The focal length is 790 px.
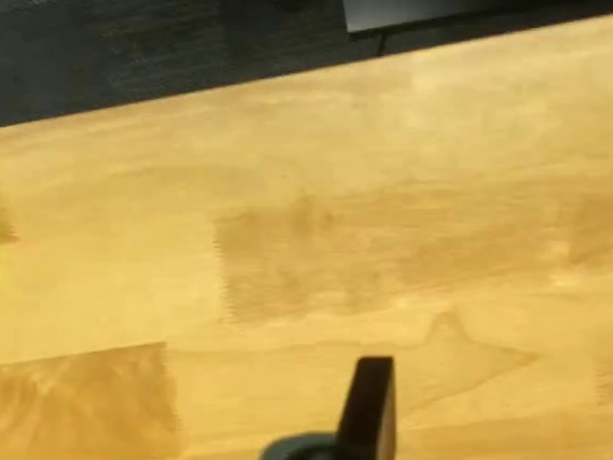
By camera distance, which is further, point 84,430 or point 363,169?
point 84,430

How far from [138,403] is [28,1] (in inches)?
42.86

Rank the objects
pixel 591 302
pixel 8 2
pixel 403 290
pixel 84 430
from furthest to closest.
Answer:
pixel 8 2 > pixel 84 430 > pixel 403 290 > pixel 591 302

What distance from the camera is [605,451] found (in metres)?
0.440

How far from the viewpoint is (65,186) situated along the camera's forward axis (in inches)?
21.13

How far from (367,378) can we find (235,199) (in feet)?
1.197

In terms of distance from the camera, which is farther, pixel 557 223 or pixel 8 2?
pixel 8 2

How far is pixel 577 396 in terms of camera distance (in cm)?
44.3

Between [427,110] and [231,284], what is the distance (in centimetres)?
16.2

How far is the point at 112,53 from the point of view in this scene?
140.9cm

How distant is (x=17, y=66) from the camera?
1467 mm

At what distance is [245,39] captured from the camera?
133.5cm

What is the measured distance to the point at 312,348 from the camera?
493 millimetres

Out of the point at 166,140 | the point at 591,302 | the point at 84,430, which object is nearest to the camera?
the point at 591,302

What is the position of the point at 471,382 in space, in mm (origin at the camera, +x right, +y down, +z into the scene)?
(99, 92, 463)

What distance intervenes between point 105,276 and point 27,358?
0.080 m

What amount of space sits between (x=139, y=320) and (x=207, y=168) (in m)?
0.108

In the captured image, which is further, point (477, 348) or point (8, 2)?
point (8, 2)

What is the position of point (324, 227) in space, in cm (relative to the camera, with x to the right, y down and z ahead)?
(1.2, -0.1, 48.5)

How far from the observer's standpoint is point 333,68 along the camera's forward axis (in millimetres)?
479

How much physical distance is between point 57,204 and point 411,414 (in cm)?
25.9

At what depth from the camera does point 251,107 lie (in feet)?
1.627

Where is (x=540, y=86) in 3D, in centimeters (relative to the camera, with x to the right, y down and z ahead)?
(13.2, -8.2, 44.0)
